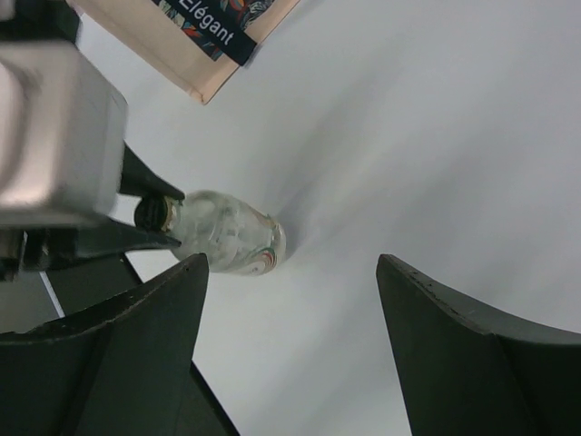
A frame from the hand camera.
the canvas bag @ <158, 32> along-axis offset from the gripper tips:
34.0 centimeters.
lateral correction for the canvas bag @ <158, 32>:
15.5 centimeters left.
